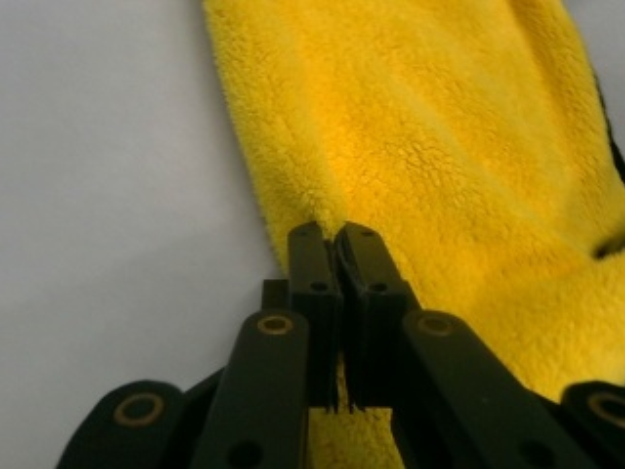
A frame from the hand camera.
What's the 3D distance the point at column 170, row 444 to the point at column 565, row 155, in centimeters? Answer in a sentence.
distance from the point at column 170, row 444 to the point at column 565, row 155 is roughly 18.7cm
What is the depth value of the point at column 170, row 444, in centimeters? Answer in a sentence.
From the lens, the point at column 170, row 444 is about 5.3cm away.
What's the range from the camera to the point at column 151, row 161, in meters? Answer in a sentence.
Along the camera's viewing axis, the point at column 151, row 161 is 0.127m out.
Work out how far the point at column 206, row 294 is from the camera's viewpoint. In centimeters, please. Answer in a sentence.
The camera is separated from the point at column 206, row 294 by 12.4cm.
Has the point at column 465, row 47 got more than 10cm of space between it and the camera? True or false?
true
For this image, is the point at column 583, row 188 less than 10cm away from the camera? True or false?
false
